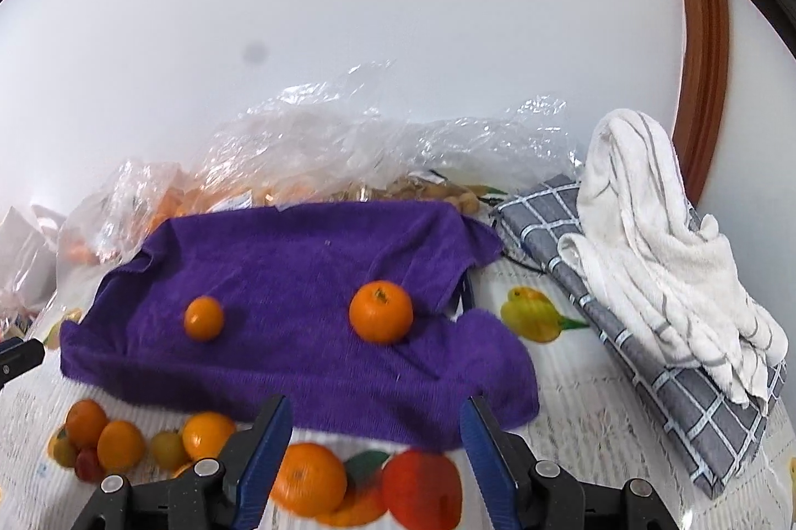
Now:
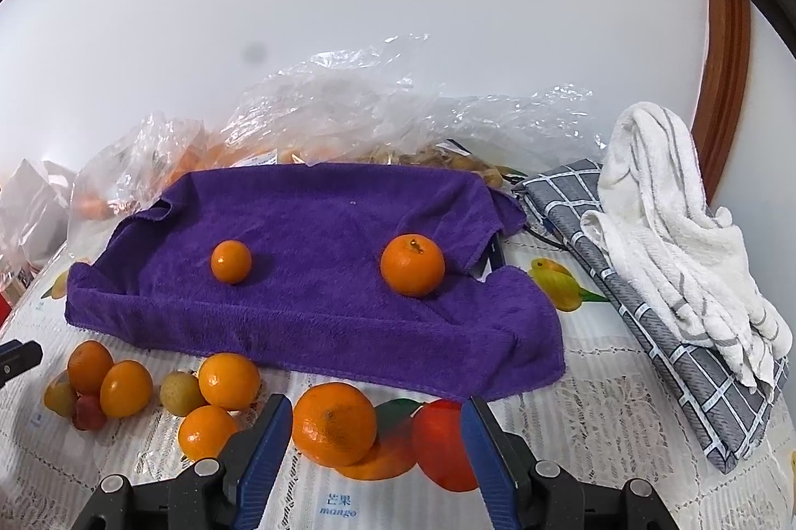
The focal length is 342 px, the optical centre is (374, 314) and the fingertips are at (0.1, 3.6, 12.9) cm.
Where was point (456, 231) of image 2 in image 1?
[429, 269]
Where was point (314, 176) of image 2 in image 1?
[288, 218]
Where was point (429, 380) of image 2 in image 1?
[399, 430]
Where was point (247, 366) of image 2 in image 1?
[227, 424]
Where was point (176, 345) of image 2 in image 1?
[162, 403]
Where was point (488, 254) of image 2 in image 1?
[459, 292]
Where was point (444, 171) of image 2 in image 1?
[416, 203]
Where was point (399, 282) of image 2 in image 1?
[367, 332]
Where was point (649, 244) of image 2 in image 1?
[629, 265]
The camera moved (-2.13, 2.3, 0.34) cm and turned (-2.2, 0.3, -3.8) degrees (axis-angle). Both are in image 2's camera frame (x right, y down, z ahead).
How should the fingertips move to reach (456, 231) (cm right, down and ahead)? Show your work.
Match in image 1: (429, 269)
Lens distortion: too large to triangulate
Depth ≈ 26.4 cm
Right of the camera ≈ 6.6 cm
Down from the camera ≈ -6.7 cm
Offset = (right, down, depth) − fingertips = (6.6, -6.7, 26.4) − (0.1, 3.6, 12.9) = (6.5, -10.3, 13.5) cm
Would closing now pinch that exact spot? no
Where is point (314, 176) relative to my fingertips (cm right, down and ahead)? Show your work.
Match in image 1: (288, 218)
Lens distortion: small
Corrected for the turn = (288, 218) rotated by (2.2, -0.3, 3.8) degrees = (292, 198)
Shift in x = 292 − 314 = -22 px
Pixels from centre = 292 − 374 = -82 px
Depth = (focal length × move right − pixels from centre × move ahead) / shift = (342 × (-2.13) − (-82) × 0.34) / (-22) = (-728.46 − (-27.88)) / (-22) = -700.58 / (-22) = 31.8 cm
Right of the camera ≈ -6.0 cm
Down from the camera ≈ -13.8 cm
Offset = (right, down, depth) − fingertips = (-6.0, -13.8, 31.8) − (0.1, 3.6, 12.9) = (-6.1, -17.4, 18.9) cm
Would closing now pinch that exact spot? no
